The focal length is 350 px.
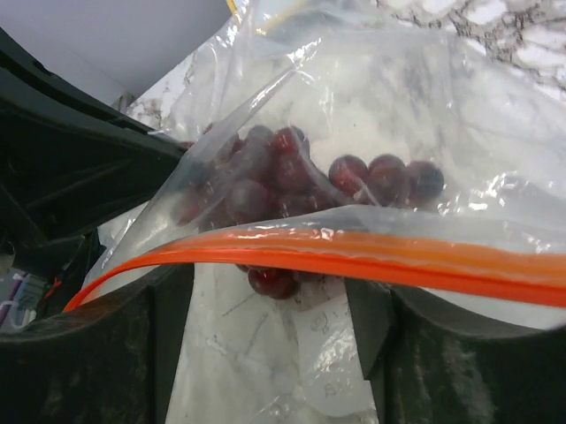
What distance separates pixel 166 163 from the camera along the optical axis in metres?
0.171

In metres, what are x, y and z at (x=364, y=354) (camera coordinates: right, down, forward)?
(0.026, 0.046, 0.113)

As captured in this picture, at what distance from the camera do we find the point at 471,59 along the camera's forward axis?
208 mm

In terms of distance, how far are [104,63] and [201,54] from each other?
156 millimetres

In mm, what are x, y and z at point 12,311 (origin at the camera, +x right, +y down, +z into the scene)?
(-298, 107, 377)

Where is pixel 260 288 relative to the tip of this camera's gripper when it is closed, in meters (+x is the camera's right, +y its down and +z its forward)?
(-0.006, 0.021, 0.032)

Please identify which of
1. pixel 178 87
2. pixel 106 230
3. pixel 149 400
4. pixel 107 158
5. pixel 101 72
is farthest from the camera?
pixel 101 72

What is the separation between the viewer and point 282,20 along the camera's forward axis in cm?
32.6

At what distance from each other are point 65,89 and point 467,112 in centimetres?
20.2

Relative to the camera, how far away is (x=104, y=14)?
451 millimetres

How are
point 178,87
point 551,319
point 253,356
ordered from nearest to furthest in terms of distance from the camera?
point 551,319, point 253,356, point 178,87

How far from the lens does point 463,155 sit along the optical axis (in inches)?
7.10

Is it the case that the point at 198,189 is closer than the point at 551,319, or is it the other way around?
the point at 551,319

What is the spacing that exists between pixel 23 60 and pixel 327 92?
19.1cm

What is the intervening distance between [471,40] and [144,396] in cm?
25.2

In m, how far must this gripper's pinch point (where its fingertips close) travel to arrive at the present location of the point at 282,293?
0.041

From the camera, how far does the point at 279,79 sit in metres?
0.306

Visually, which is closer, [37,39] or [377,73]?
[377,73]

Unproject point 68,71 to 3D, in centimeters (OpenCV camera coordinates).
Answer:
(-31.0, -20.5, 49.3)

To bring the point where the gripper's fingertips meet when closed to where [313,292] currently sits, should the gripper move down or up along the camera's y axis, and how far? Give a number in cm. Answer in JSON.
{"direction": "down", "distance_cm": 2.5}

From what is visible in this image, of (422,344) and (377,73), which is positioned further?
(377,73)

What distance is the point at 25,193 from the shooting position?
146mm

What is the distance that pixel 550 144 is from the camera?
15.9cm

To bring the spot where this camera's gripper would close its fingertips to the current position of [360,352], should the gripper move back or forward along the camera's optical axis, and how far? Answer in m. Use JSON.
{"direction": "back", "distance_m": 0.029}

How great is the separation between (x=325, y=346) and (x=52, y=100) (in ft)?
0.531

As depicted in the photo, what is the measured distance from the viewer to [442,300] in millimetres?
90

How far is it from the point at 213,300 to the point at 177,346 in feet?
0.348
